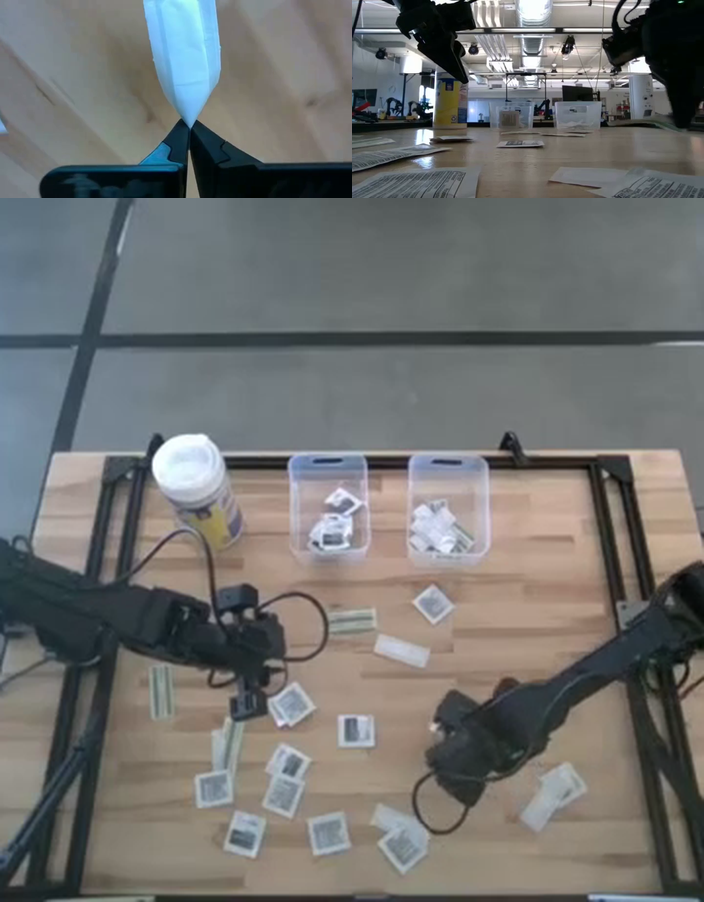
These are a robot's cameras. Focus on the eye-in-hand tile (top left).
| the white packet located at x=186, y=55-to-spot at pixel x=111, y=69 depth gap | 31 mm |
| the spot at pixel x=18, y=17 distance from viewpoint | 110 mm |
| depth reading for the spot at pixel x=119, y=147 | 139 mm |
